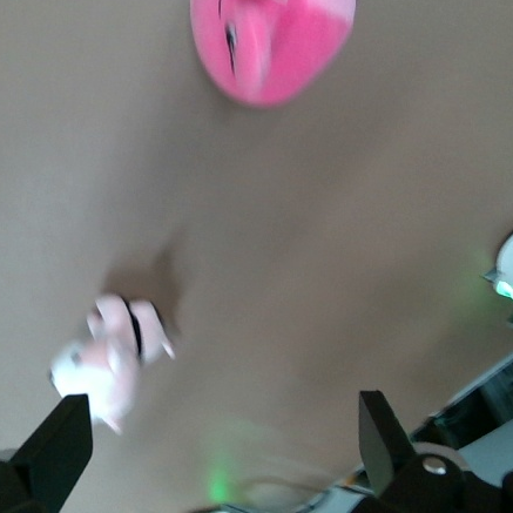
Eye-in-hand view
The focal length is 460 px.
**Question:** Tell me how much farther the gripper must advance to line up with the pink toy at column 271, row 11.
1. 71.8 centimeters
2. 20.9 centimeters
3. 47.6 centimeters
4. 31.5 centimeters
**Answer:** 2

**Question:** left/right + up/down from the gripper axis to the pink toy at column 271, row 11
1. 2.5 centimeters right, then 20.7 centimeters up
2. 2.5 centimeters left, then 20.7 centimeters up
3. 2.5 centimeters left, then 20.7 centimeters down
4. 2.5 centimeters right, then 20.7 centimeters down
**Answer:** 1

